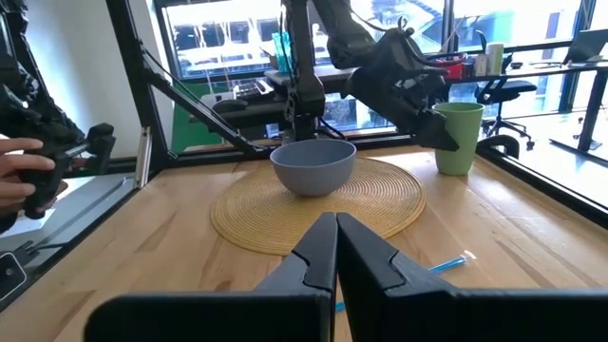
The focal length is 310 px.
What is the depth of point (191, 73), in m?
3.35
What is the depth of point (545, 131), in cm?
339.3
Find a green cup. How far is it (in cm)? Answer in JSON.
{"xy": [463, 113], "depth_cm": 51.3}
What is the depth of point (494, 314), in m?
0.04
